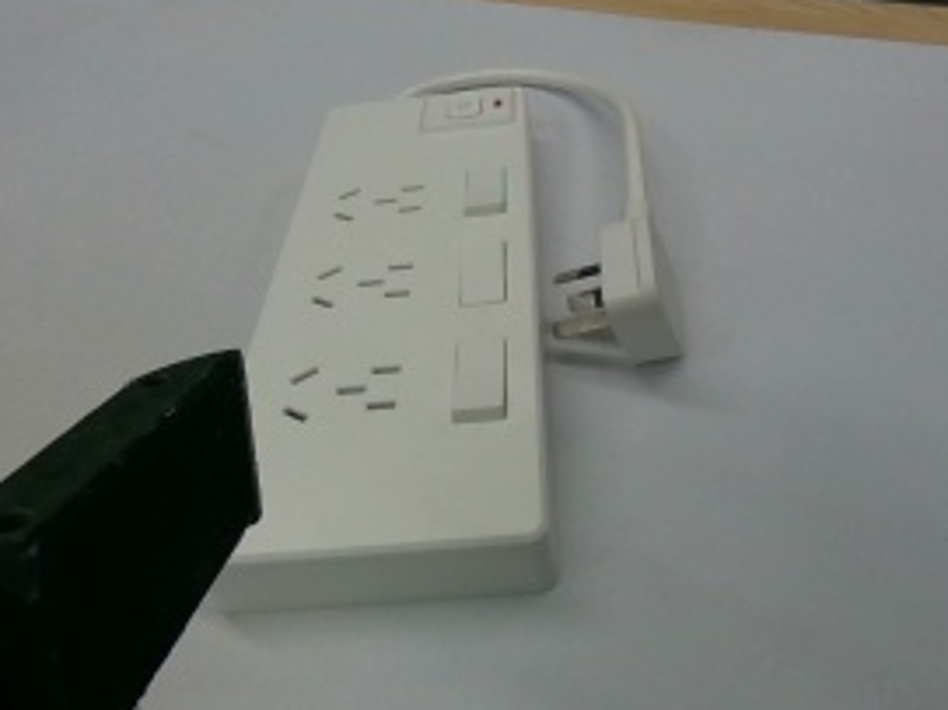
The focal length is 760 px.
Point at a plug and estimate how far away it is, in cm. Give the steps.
Pixel: (624, 309)
Opposite edges: (617, 225), (617, 348)
Span in the image = 348 - 225 = 123 px
Real span ≈ 3.6 cm
Depth = focal length * real span / span in the image = 760 * 3.6 / 123 = 22.2 cm
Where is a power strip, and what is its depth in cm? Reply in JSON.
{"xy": [393, 355], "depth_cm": 21.4}
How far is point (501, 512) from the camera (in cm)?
17.5
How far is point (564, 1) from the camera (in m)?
0.485
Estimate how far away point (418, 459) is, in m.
0.188
